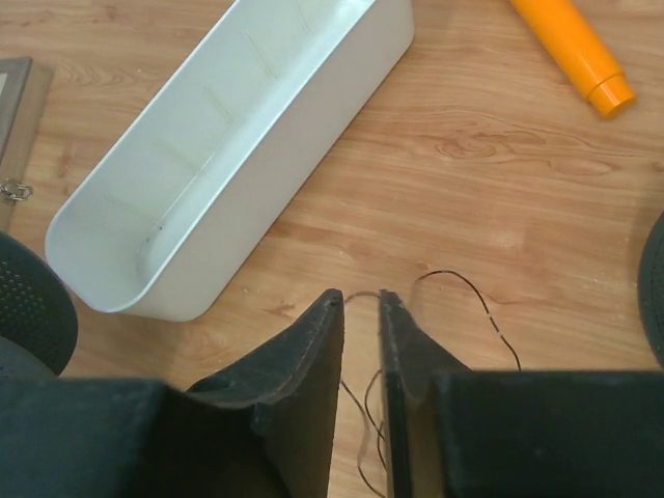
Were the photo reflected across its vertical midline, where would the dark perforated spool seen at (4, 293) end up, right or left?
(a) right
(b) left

a

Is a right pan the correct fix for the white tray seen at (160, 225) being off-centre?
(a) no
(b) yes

a

